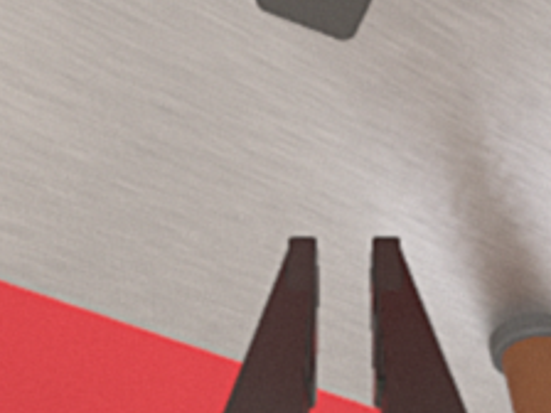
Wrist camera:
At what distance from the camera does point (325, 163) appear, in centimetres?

47.1

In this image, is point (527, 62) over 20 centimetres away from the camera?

yes

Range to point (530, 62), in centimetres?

39.0

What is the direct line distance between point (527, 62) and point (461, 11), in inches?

2.6

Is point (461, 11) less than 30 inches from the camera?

yes

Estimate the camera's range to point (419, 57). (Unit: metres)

0.397

